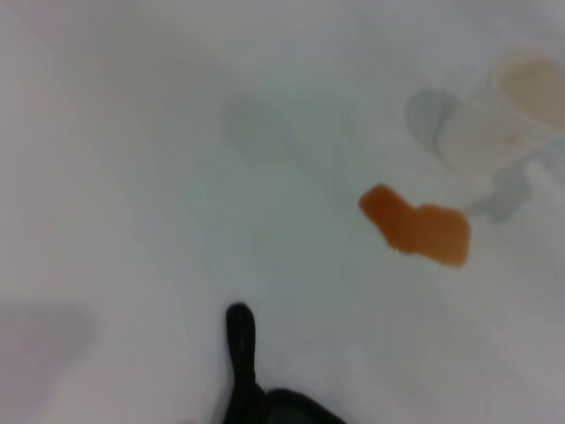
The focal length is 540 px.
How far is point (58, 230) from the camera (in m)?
0.284
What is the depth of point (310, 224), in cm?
33.9
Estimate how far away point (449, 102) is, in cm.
43.2
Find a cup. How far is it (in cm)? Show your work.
Pixel: (493, 130)
Endpoints: (482, 78), (525, 156)
Apparent size = sqrt((525 - 482)^2 + (156 - 78)^2) = 89 px
True size: about 6.3 cm
Depth = focal length * true size / apparent size = 540 * 6.3 / 89 = 38.2 cm
